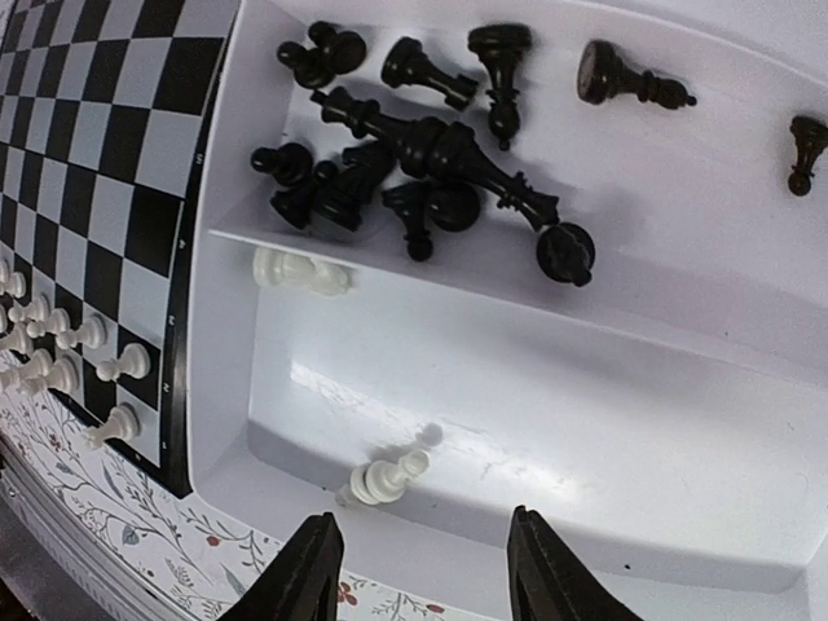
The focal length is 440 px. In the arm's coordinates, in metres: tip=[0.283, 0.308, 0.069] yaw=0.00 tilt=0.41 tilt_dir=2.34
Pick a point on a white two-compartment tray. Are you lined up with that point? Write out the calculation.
White two-compartment tray: at (644, 406)
Going straight down, the gripper lands at: (468, 435)
Offset right in the image ~ 0.060 m
Offset up in the image ~ 0.013 m
Image right, in the arm's axes = (cos(yaw), sin(yaw)) = (cos(0.00), sin(0.00)) = (1.000, 0.000)
Image up, in the arm's axes = (-sin(yaw), cos(yaw)) = (0.000, 1.000)
Move = offset right * image right + offset up * image up = 0.060 * (1.000, 0.000) + 0.013 * (0.000, 1.000) = (0.060, 0.013) m
Goal = tip + move = (0.283, 0.308) + (0.060, 0.013) = (0.343, 0.321) m
Distance to move = sqrt(0.060**2 + 0.013**2) = 0.061 m
Lined up (within 0.02 m)? 0.061 >= 0.02, so no
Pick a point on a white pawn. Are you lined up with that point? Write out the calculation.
White pawn: at (122, 426)
Going straight down, the gripper lands at: (468, 435)
Offset right in the image ~ -0.155 m
Offset up in the image ~ -0.011 m, ignoring height (the point only appears above the landing spot because of the viewpoint)
Image right, in the arm's axes = (cos(yaw), sin(yaw)) = (cos(0.00), sin(0.00)) = (1.000, 0.000)
Image up, in the arm's axes = (-sin(yaw), cos(yaw)) = (0.000, 1.000)
Move = offset right * image right + offset up * image up = -0.155 * (1.000, 0.000) + (-0.011) * (0.000, 1.000) = (-0.155, -0.011) m
Goal = tip + move = (0.283, 0.308) + (-0.155, -0.011) = (0.128, 0.297) m
Distance to move = sqrt((-0.155)**2 + (-0.011)**2) = 0.155 m
Lined up (within 0.02 m)? 0.155 >= 0.02, so no
